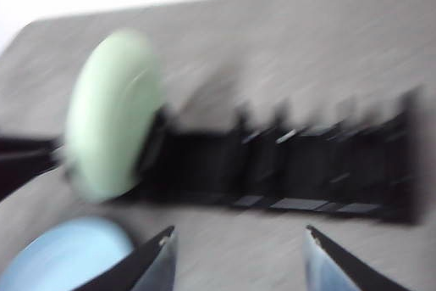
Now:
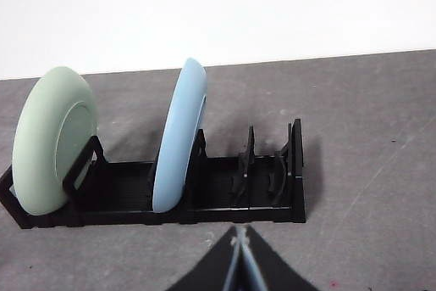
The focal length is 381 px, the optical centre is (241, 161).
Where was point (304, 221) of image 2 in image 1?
[417, 223]
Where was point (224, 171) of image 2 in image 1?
[314, 146]
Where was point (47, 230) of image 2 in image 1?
[127, 208]
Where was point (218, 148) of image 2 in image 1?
[304, 109]
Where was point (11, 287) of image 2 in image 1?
hidden
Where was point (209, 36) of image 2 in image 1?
out of view
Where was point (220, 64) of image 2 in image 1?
out of view
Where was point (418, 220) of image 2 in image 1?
out of view
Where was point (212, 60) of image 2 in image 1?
out of view
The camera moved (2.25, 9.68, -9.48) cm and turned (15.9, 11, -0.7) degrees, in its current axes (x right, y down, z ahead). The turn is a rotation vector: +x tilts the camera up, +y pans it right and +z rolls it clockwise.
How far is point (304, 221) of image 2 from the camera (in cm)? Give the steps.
Match in image 1: (417, 223)
Lens distortion: small
Corrected for the turn = (417, 223) rotated by (-15.9, -11, 0.7) degrees = (344, 333)
Disparity in y = 333 − 221 = 112 px
Pixels from centre = 333 − 161 = 172 px
Depth = (focal length × move down − pixels from centre × move ahead) / disparity = (381 × 9.68 − 172 × (-9.48)) / 112 = (3688.08 − (-1630.56)) / 112 = 5318.64 / 112 = 47.5 cm
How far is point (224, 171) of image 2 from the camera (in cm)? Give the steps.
Match in image 1: (314, 146)
Lens distortion: small
Corrected for the turn = (314, 146) rotated by (-15.9, -11, 0.7) degrees = (240, 254)
Disparity in y = 254 − 171 = 83 px
Pixels from centre = 254 − 161 = 93 px
Depth = (focal length × move down − pixels from centre × move ahead) / disparity = (381 × 9.68 − 93 × (-9.48)) / 83 = (3688.08 − (-881.64)) / 83 = 4569.72 / 83 = 55.1 cm
